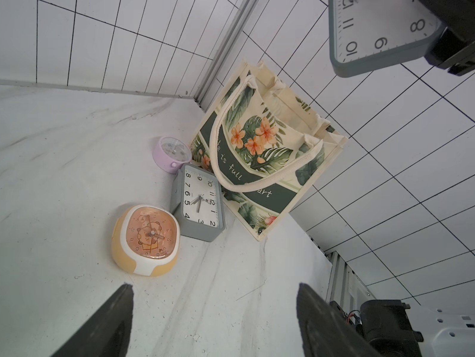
To put the alarm clock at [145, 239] dead centre, is aiming the camera a bit more to the left the correct fix?
yes
Which way should the gripper move sideways to back away from the alarm clock, right or left, from the camera's view?
right
